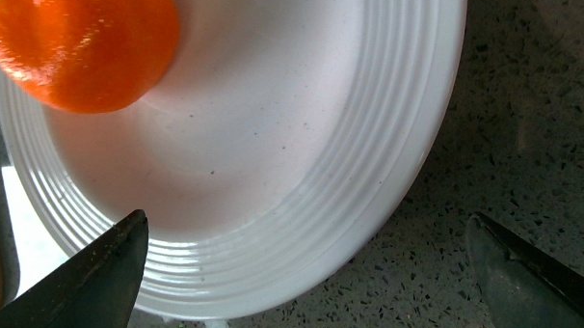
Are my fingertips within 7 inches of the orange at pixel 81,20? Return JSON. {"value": true}
